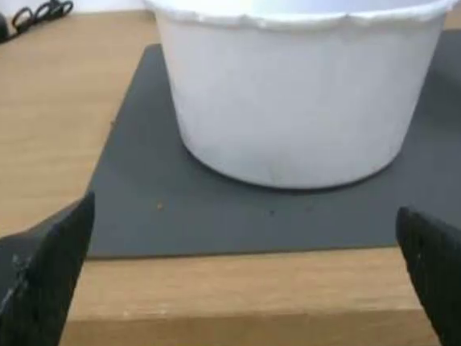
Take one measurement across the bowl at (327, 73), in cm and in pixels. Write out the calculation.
True size ≈ 18.0 cm
Edge pixels: (167, 73), (426, 73)
Apparent size = 426 - 167 = 259 px
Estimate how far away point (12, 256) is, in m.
0.091
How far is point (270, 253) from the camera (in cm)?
23.9
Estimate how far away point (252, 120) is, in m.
0.253
